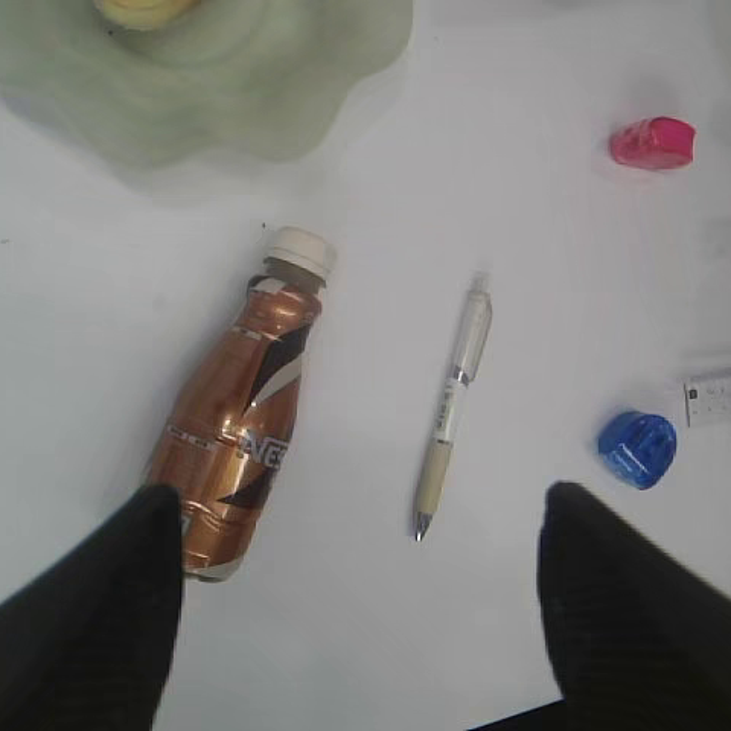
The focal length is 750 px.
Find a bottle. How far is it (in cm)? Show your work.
Position in the image: (220, 450)
Edge pixels: (189, 380), (293, 421)
Size in pixels = √((293 - 189)² + (421 - 380)²) = 112 px
True size ≈ 5.1 cm
Depth = focal length · true size / size in pixels = 750 · 5.1 / 112 = 34.2 cm
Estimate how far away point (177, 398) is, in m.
0.377
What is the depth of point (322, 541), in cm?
39.4
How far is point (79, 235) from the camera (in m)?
0.367
